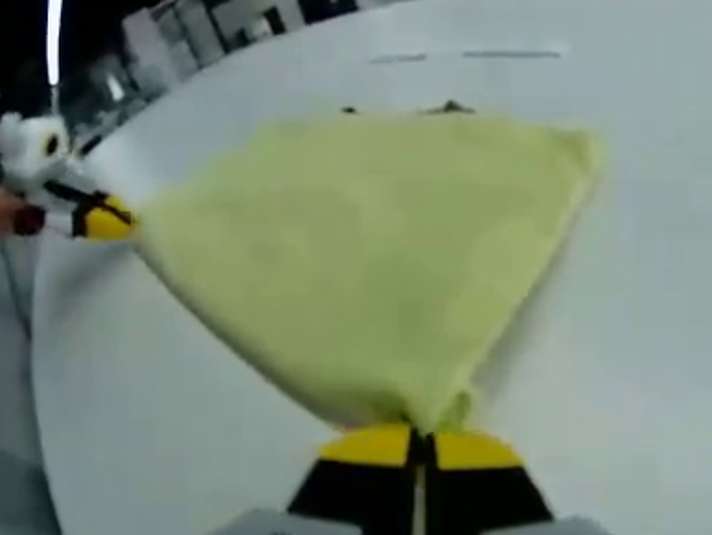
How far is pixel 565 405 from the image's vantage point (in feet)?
0.36

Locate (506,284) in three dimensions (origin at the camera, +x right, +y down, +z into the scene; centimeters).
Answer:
(5.8, 0.7, 14.2)

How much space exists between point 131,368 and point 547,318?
0.24 metres

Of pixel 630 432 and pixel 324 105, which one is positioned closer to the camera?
pixel 630 432

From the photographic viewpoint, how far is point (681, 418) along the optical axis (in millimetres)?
86

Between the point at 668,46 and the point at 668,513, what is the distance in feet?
1.48

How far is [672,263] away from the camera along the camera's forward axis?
4.89 inches

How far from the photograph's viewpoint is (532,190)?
0.564 ft

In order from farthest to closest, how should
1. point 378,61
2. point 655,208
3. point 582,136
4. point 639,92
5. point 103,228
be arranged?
point 378,61 > point 103,228 > point 639,92 > point 582,136 > point 655,208

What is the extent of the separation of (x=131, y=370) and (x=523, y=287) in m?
0.23

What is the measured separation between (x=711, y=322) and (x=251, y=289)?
0.22m

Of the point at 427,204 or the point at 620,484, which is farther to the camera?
the point at 427,204

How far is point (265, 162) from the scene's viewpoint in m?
0.33

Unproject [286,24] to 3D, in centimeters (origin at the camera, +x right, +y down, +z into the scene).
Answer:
(-68.6, -208.6, 285.9)

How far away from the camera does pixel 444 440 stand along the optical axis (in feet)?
0.32

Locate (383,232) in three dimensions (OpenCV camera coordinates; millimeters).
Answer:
(14, -17, 190)

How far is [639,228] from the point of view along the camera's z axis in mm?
144

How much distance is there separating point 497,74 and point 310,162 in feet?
0.67

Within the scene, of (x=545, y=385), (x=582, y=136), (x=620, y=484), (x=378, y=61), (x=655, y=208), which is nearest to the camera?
(x=620, y=484)

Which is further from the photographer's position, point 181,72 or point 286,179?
point 181,72

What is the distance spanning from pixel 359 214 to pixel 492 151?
87 millimetres

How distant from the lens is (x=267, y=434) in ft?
0.48

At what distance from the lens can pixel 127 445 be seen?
0.554 feet
